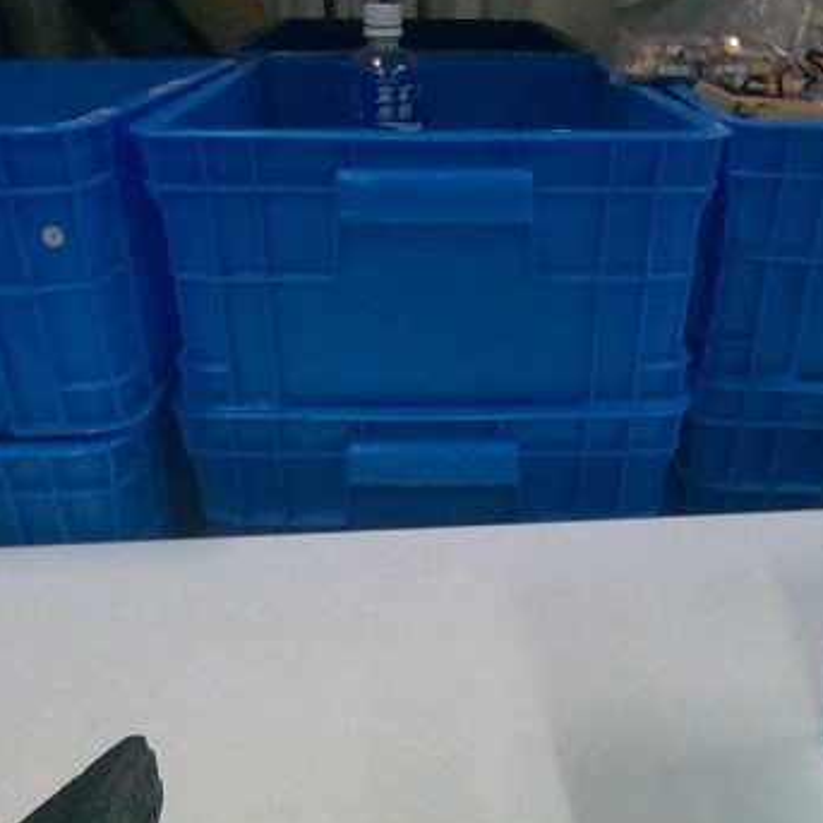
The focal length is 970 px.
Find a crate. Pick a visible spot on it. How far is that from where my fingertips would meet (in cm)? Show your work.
Where the fingertips would meet: pixel (560, 752), depth: about 10.0 cm
Crate: pixel (495, 255), depth: about 52.9 cm
Ahead = object depth - fingertip depth = 52.9 - 10.0 = 42.9 cm
Right of the fingertips: about 0.2 cm
Down from the fingertips: about -17.5 cm
Total distance = sqrt(ahead^2 + right^2 + down^2) = sqrt(42.9^2 + 0.2^2 + (-17.5)^2) = 46.3 cm
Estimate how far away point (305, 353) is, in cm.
55.7
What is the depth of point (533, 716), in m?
0.422
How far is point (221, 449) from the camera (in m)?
0.583
